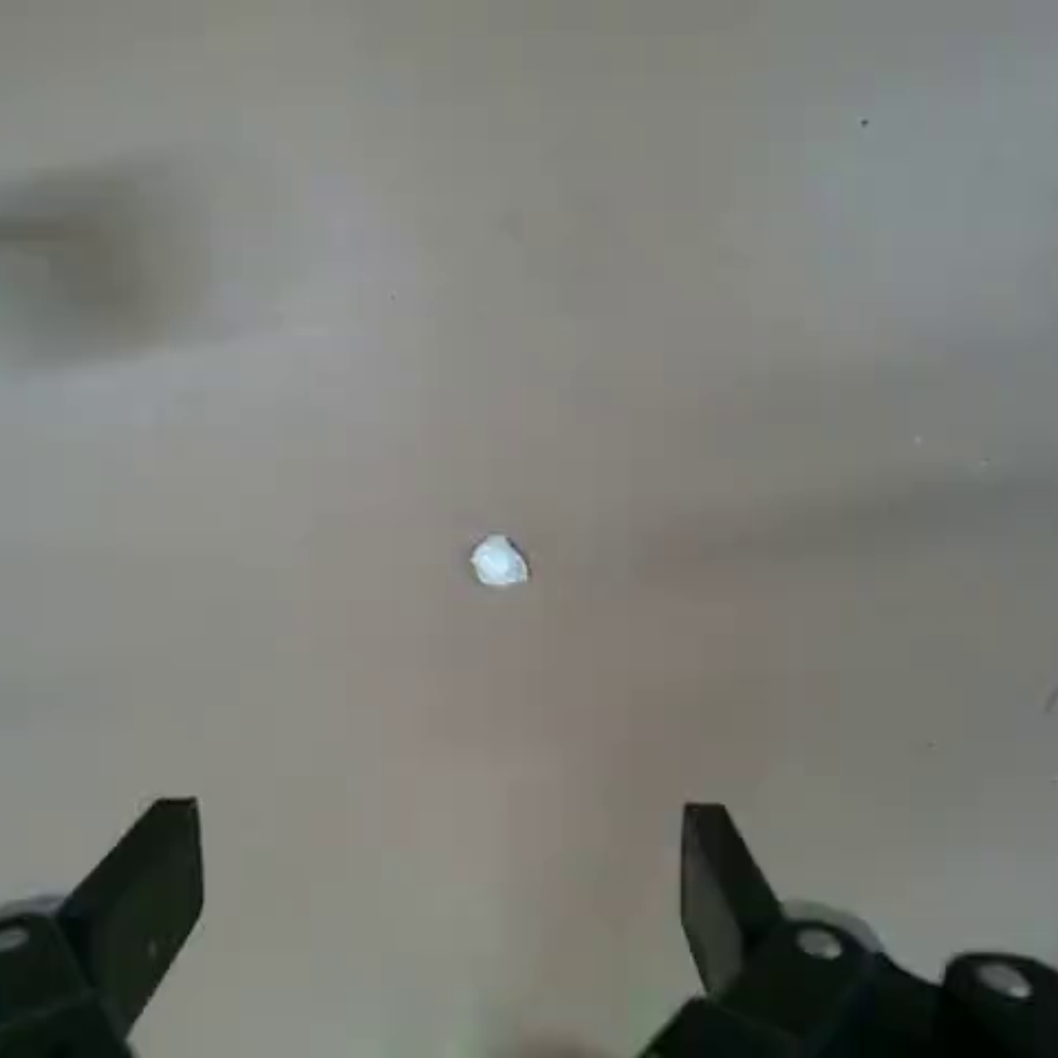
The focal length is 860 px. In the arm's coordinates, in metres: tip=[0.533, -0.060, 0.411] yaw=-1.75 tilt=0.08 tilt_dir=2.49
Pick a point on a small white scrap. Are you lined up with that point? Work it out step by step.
Small white scrap: at (499, 563)
Going straight down, the gripper lands at: (513, 493)
Error right in the image ≈ -0.009 m
Error up in the image ≈ -0.047 m
Image right, in the arm's axes = (cos(yaw), sin(yaw)) = (cos(-1.75), sin(-1.75)) = (-0.178, -0.984)
Image up, in the arm's axes = (-sin(yaw), cos(yaw)) = (0.984, -0.178)
Move = error right × image right + error up × image up = -0.009 × (-0.178, -0.984) + (-0.047) × (0.984, -0.178) = (-0.045, 0.017) m
Goal = tip + move = (0.533, -0.060) + (-0.045, 0.017) = (0.488, -0.043) m
Distance to move = √((-0.045)² + 0.017²) = 0.048 m
Lined up (within 0.02 m)? 0.048 ≥ 0.02, so no
